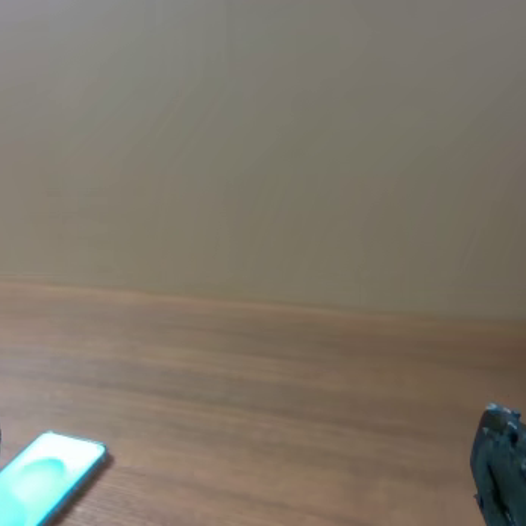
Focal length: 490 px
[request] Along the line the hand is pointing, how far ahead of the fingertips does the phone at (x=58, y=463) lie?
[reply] around 0.213 m
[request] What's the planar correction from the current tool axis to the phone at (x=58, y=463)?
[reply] left 0.145 m; down 0.245 m
